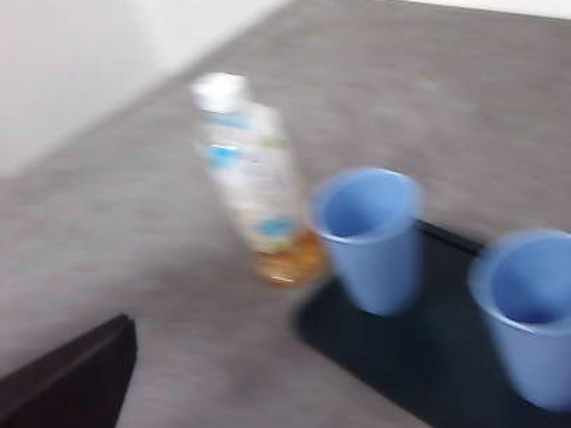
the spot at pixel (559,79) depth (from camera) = 695 millimetres.
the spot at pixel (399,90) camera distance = 776 millimetres.
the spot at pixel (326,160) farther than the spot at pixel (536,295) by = 277 millimetres.
